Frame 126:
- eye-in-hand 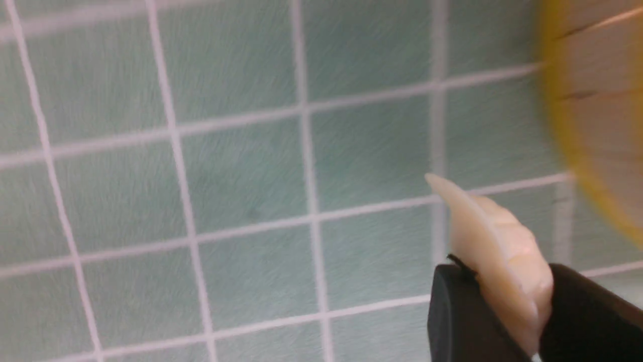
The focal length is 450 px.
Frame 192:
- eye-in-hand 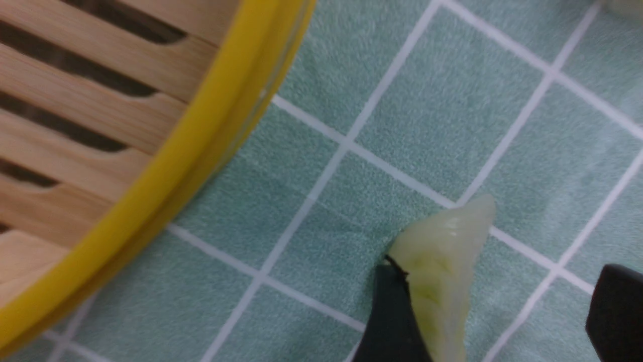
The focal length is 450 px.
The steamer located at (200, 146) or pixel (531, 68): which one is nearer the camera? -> The steamer located at (200, 146)
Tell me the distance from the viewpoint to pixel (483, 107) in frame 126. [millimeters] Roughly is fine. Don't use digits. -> One hundred sixty-one millimetres
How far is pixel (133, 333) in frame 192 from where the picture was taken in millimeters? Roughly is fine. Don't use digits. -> One hundred forty-six millimetres
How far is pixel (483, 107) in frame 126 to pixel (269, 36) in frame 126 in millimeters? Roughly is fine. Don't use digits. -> Seventy-eight millimetres
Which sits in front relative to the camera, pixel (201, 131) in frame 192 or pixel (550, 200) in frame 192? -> Pixel (201, 131) in frame 192
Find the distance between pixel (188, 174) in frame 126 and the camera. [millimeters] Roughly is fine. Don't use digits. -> One hundred sixty-seven millimetres
